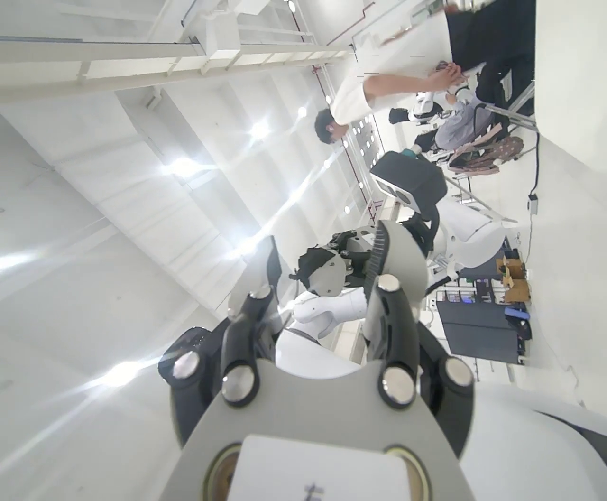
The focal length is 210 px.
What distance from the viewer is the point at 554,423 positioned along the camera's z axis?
24.4cm

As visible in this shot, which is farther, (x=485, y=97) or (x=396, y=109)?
(x=396, y=109)

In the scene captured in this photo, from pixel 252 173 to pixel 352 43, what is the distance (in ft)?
16.917

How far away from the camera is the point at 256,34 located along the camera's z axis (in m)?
5.243

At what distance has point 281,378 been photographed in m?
0.060

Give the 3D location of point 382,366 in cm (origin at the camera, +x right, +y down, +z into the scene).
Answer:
(1.8, 3.9, 6.3)

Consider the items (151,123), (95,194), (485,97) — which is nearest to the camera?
(485,97)

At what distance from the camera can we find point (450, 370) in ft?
0.222

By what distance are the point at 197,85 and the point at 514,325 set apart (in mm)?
8118

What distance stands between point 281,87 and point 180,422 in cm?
774.7

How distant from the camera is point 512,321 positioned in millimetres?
3934

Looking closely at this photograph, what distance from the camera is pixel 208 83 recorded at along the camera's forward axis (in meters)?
4.843

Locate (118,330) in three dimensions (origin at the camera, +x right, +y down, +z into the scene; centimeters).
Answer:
(-370.4, 175.2, 385.6)

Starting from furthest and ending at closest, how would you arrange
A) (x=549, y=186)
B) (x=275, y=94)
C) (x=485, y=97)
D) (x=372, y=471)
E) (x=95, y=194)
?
1. (x=275, y=94)
2. (x=95, y=194)
3. (x=549, y=186)
4. (x=485, y=97)
5. (x=372, y=471)

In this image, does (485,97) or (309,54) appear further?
(309,54)

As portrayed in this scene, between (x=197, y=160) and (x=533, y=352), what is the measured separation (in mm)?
7531

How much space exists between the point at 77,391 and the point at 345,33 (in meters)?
10.155

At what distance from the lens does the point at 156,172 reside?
4290 millimetres

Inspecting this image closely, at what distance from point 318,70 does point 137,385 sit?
9587 millimetres

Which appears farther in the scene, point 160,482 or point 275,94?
point 275,94

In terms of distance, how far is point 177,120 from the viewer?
4.558m

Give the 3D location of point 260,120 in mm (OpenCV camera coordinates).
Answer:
(-1665, -3096, 5716)

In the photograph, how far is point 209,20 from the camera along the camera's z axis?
393.4cm
